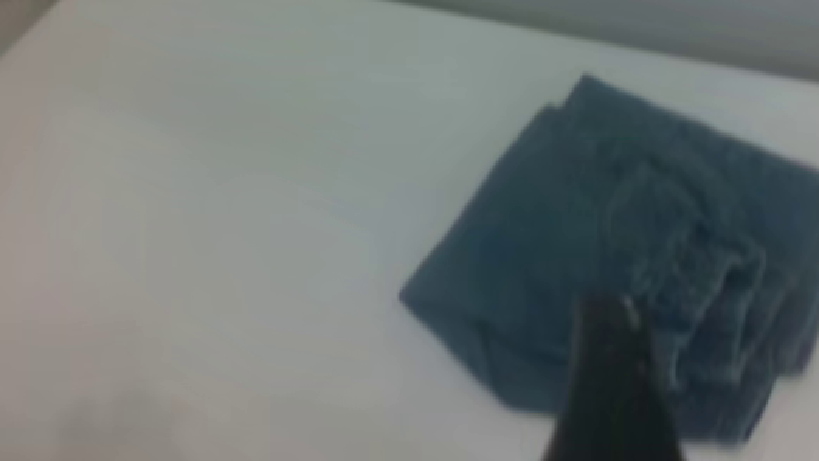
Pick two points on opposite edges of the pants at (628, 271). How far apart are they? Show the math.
True span ≈ 27.2 cm
Opposite edges: (466, 208), (814, 345)
Span in pixels = √((814 - 466)² + (345 - 208)²) = 374 px
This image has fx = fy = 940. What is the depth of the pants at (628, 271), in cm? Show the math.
Distance from the camera = focal length · true span / span in pixels = 940 · 27.2 / 374 = 68.4 cm
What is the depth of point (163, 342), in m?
0.750
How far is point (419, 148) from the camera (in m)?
0.864
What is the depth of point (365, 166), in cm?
85.2
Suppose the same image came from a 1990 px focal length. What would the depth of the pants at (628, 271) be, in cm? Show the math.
Distance from the camera = focal length · true span / span in pixels = 1990 · 27.2 / 374 = 144.7 cm
